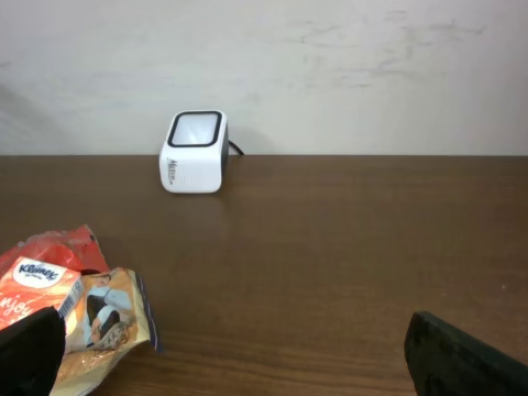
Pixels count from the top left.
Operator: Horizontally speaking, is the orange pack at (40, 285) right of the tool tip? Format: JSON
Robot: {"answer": false}
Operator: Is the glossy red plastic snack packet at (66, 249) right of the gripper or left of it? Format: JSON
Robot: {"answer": "left"}
